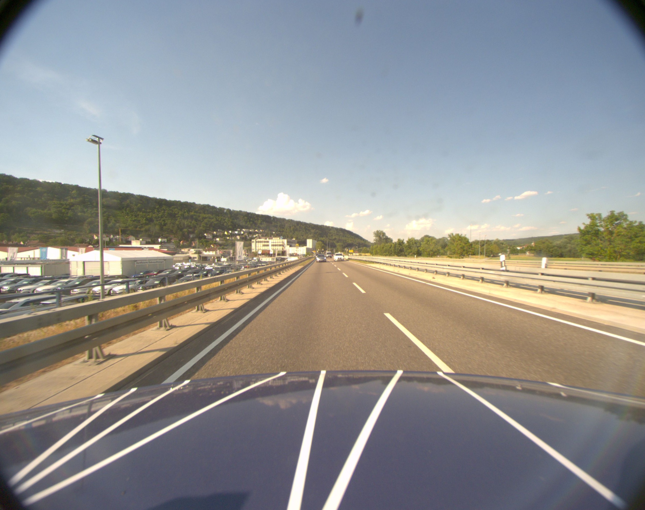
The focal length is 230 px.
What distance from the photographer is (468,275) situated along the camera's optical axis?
10.2 m

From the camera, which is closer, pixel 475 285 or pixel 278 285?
pixel 475 285

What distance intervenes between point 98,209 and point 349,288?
13.5 metres

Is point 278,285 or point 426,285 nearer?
point 426,285

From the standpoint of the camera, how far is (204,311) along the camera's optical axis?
6406 mm

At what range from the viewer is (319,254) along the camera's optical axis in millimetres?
41738

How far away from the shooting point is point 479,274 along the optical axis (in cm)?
954

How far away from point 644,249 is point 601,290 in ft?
116

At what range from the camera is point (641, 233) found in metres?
24.7

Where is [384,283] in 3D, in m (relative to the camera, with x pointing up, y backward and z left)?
(-1.28, -11.15, -2.98)

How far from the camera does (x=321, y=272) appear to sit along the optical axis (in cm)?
1921

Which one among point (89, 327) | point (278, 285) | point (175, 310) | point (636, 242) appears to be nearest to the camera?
point (89, 327)

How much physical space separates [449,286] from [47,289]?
37.5 metres

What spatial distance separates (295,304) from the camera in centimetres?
752

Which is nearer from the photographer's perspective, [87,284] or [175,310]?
[175,310]

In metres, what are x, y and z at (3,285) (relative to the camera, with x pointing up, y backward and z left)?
(-3.17, -25.67, 36.25)

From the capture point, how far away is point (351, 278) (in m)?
13.7

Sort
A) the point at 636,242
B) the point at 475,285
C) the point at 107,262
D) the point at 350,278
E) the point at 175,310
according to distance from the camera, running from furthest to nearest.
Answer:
the point at 107,262, the point at 636,242, the point at 350,278, the point at 475,285, the point at 175,310

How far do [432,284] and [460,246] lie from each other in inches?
2022

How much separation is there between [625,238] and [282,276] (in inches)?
1471

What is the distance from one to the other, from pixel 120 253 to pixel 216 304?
48.5 metres

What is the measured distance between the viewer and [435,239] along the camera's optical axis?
235 ft

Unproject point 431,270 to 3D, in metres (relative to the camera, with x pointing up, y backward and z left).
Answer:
(-0.95, -16.36, -7.77)
